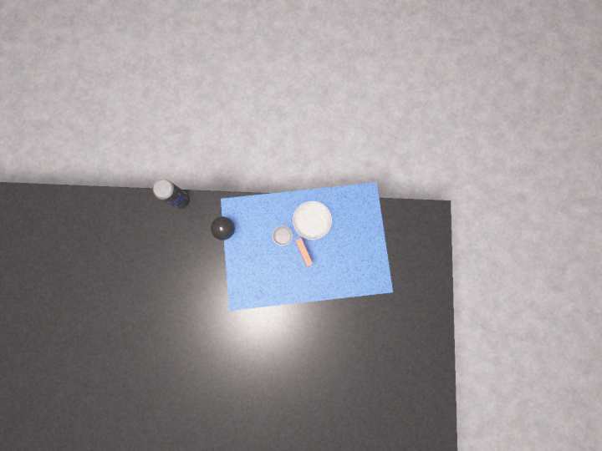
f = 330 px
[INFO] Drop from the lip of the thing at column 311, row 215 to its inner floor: 0.016 m
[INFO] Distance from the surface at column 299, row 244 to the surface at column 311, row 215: 0.103 m
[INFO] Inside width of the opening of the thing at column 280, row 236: 0.053 m
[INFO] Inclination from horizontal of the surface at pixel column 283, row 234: 1°
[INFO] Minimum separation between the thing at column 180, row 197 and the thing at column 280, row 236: 0.262 m
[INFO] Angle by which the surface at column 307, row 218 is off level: 0°
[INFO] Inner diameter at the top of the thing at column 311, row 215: 0.108 m
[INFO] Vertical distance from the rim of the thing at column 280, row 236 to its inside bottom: 0.016 m
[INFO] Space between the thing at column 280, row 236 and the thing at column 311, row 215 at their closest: 0.012 m
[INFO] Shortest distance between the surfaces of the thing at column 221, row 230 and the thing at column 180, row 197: 0.100 m
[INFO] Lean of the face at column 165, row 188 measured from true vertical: 90°
